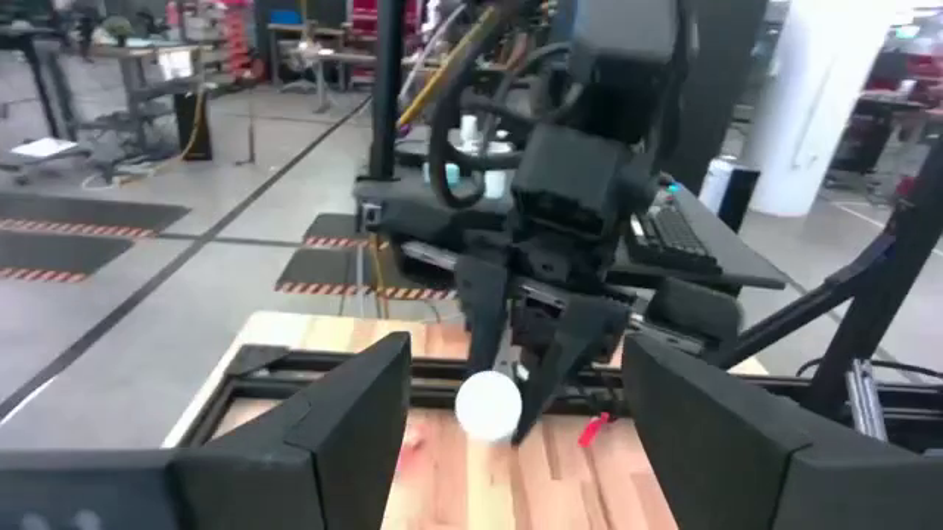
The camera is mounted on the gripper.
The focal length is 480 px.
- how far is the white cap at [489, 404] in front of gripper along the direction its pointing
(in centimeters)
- 7.3 cm
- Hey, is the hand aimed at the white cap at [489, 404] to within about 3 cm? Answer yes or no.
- No
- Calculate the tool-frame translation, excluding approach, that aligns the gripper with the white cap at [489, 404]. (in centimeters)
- Left 0.4 cm and down 6.7 cm
